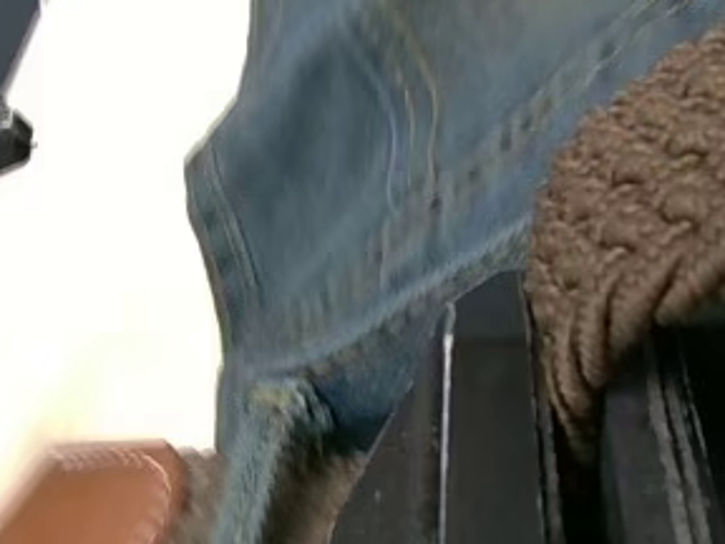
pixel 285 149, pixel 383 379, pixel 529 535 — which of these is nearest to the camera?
pixel 529 535

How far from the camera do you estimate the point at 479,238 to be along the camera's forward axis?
5.86 inches

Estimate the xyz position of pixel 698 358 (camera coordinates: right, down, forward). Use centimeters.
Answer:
(2.3, 0.6, 6.6)

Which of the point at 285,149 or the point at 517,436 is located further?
the point at 285,149

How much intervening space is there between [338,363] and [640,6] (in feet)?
0.269

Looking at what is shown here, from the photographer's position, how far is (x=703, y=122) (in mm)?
69

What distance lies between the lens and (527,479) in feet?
0.208

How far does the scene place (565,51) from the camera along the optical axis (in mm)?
164

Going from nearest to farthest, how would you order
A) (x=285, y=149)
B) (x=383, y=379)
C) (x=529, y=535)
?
(x=529, y=535) < (x=383, y=379) < (x=285, y=149)

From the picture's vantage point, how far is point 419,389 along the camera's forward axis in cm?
7.1

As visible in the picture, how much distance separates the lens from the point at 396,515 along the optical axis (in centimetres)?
6.6

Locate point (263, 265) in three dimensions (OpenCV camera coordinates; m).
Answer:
(-0.021, -0.002, 0.218)

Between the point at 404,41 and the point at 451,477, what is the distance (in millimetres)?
159

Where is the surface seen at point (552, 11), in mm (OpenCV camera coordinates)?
(35, -48, 174)

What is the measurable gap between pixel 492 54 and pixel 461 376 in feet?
0.413

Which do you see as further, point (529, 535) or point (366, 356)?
point (366, 356)

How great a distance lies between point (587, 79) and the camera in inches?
6.00

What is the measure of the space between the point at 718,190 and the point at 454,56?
5.35 inches

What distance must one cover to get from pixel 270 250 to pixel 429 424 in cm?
15.3

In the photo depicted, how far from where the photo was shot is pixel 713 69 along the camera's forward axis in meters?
0.071

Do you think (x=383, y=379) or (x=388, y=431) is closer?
(x=388, y=431)

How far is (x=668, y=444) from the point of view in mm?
62
